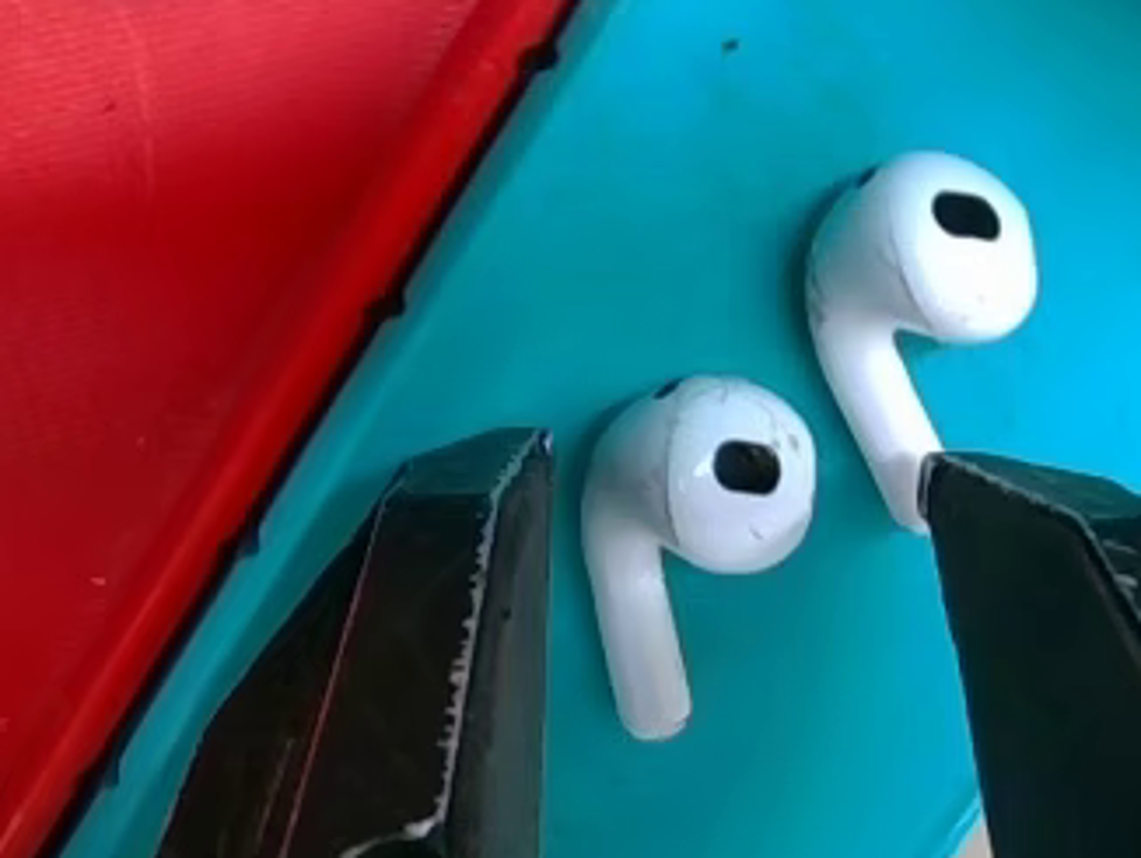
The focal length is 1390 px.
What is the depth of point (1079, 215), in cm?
11.8
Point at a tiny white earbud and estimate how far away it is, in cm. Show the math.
Location: (925, 250)
Endpoints: (850, 427), (975, 165)
Apparent size = sqrt((975 - 850)^2 + (427 - 165)^2) = 290 px
Real size: about 2.3 cm
Distance from the camera = focal length * real size / apparent size = 1390 * 2.3 / 290 = 11.0 cm
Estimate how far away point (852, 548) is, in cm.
11.8
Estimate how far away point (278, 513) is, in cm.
7.5
